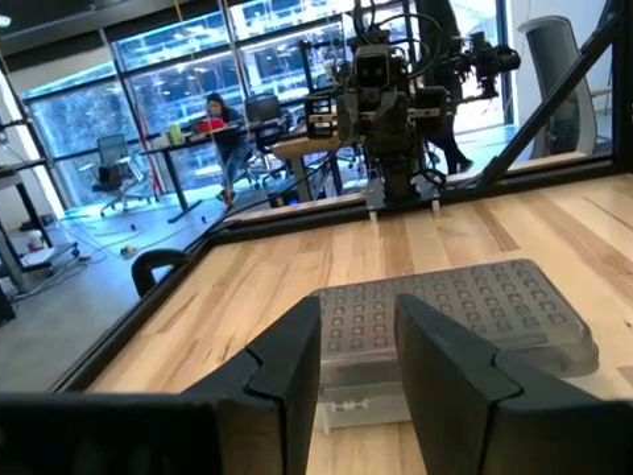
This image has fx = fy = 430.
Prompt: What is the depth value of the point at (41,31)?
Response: 454 centimetres from the camera.

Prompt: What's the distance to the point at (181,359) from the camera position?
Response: Looks like 46 centimetres.

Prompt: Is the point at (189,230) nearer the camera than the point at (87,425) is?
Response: no

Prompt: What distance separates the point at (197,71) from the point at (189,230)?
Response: They're about 182 centimetres apart.

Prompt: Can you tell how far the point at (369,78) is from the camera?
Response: Close to 57 centimetres.

